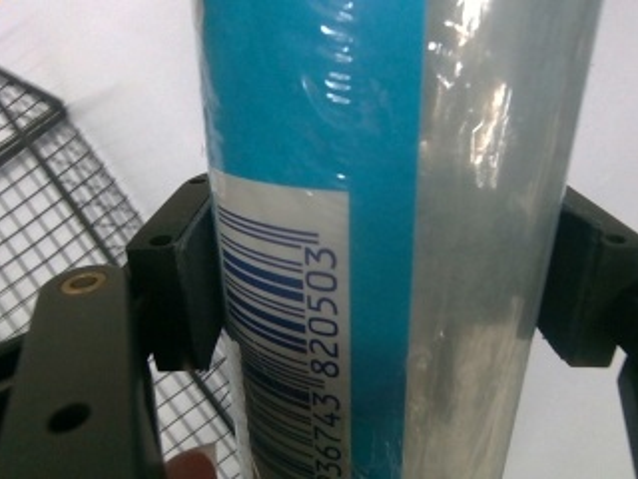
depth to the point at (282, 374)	0.08m
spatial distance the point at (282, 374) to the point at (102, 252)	0.23m
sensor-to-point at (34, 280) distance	0.29m
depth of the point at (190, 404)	0.27m
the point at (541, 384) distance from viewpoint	0.27m
